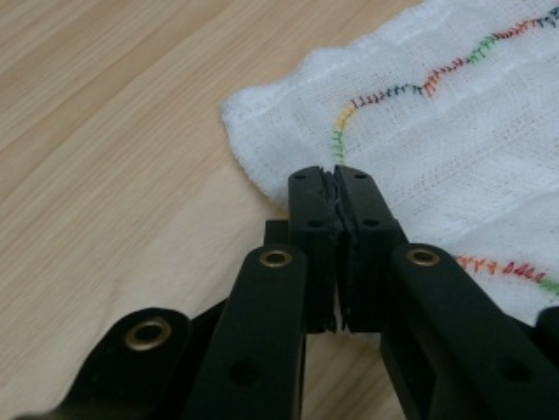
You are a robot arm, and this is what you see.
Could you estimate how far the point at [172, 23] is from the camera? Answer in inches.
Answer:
6.2
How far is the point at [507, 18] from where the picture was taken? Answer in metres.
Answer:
0.134
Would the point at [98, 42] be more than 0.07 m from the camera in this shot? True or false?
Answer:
true
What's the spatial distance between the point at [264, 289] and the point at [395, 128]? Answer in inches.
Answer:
2.8
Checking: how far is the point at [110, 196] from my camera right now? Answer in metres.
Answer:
0.129
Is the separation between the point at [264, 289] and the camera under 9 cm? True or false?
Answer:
true
